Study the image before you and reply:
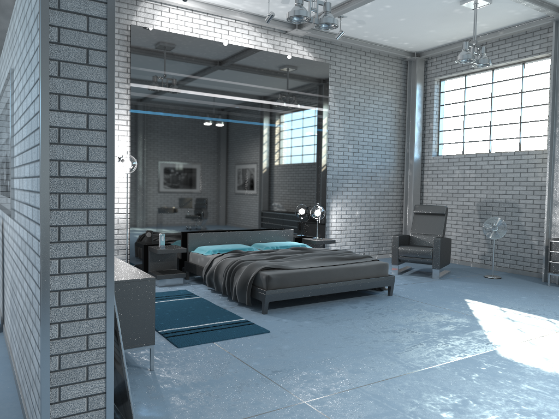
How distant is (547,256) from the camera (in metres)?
7.30

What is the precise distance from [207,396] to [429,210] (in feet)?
19.4

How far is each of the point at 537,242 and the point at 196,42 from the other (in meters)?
6.08

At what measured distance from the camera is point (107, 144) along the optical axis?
2219mm

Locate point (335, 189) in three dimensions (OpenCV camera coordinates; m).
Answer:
(1.01, -0.36, 8.75)

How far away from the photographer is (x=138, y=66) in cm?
659

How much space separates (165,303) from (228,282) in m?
0.75

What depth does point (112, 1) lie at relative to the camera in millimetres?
2200

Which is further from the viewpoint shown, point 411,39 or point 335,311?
point 411,39

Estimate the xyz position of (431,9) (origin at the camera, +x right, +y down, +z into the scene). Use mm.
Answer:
(2232, -2937, 7108)

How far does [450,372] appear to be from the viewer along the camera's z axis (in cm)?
359

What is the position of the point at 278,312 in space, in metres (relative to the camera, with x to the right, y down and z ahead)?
(-0.01, 1.11, 5.22)

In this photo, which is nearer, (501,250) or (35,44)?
(35,44)

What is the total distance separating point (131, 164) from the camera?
20.1 feet

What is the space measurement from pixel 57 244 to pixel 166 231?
4.82 metres

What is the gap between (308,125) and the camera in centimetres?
817

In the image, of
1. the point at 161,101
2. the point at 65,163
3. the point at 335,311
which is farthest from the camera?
the point at 161,101

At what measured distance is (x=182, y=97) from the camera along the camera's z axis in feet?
22.8

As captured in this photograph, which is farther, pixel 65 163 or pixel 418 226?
pixel 418 226

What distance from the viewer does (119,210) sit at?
6.69 metres

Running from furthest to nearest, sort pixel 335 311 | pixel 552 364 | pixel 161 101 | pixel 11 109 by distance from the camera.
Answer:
pixel 161 101 > pixel 335 311 > pixel 552 364 > pixel 11 109

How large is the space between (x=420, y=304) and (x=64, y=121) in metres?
4.69

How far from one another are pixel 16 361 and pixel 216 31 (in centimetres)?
559
